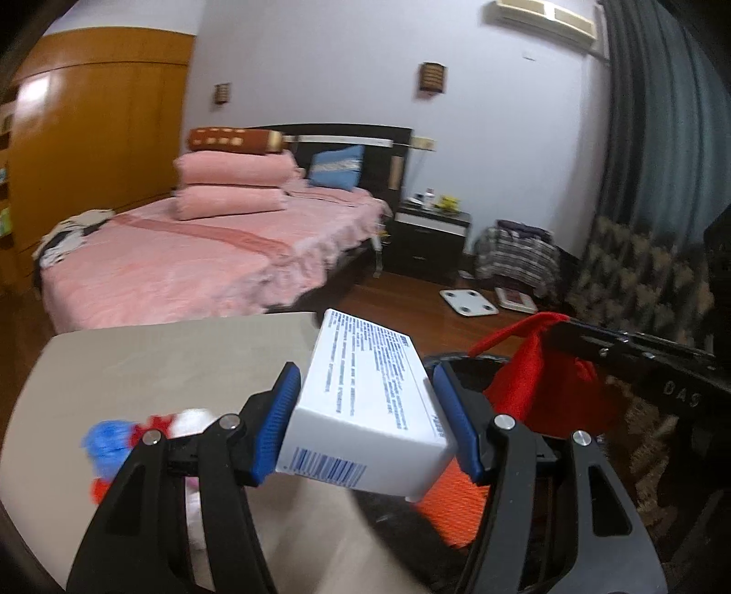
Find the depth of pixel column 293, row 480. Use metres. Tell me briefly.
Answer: Close to 0.23 meters.
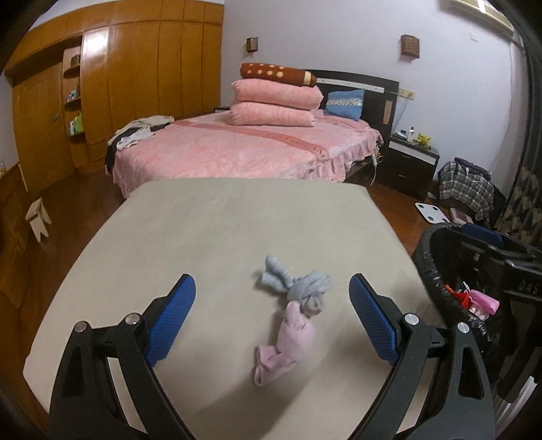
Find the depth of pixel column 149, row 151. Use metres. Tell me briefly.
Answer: Close to 0.86 meters.
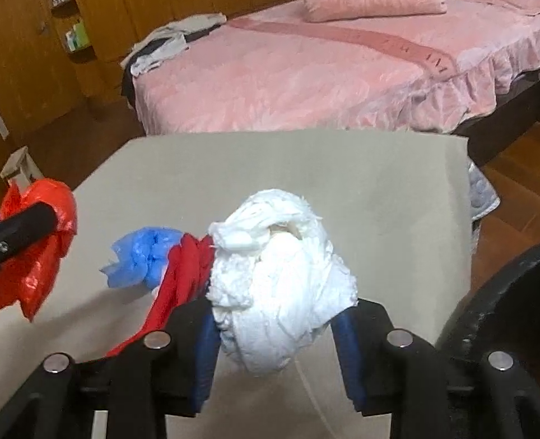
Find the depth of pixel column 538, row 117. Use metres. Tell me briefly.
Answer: Close to 1.09 meters.
